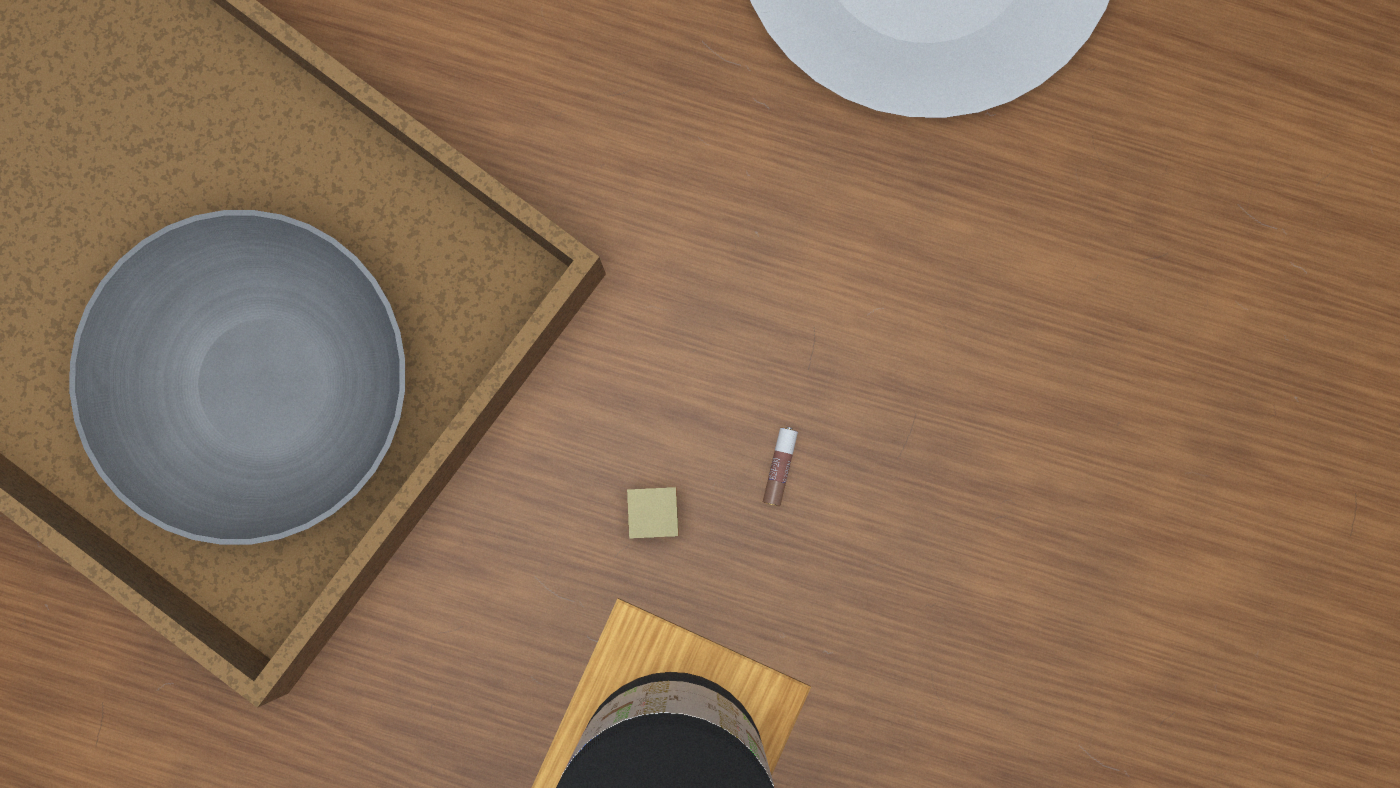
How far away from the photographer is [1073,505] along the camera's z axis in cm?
106.3

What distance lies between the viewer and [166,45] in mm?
1075

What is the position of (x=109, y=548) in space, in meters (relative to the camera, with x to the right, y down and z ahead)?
(-0.328, 0.086, 1.032)

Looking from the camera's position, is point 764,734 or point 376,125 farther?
point 376,125

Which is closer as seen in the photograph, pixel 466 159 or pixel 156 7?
pixel 466 159

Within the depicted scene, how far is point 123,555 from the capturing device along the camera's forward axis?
3.410 feet

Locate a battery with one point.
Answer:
[780, 466]

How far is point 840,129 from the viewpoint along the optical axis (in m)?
1.076

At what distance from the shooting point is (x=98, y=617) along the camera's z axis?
41.67 inches

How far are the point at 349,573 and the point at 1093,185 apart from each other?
1.560 ft

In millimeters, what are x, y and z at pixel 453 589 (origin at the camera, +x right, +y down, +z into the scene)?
(-141, 112, 1060)

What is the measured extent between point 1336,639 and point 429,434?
0.531m

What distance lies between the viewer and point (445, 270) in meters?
1.068

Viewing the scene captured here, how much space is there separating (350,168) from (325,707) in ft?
1.014

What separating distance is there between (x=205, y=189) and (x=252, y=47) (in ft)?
0.285

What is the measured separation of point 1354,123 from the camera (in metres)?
1.077

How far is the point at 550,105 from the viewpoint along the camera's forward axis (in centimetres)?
107.7

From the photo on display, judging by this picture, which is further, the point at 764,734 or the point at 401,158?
the point at 401,158
